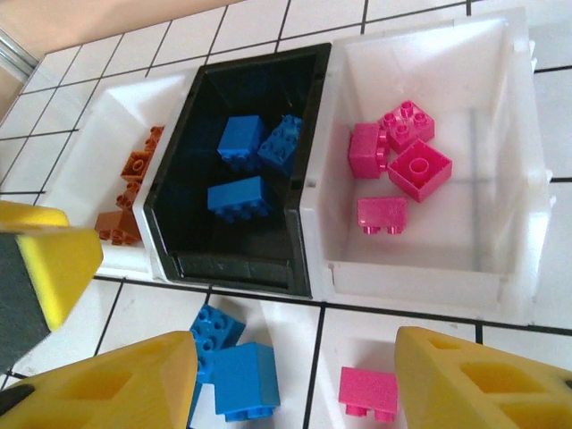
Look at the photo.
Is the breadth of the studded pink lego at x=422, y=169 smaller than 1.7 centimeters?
no
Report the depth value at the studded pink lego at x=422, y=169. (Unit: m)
0.254
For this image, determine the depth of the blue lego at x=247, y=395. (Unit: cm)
21.5
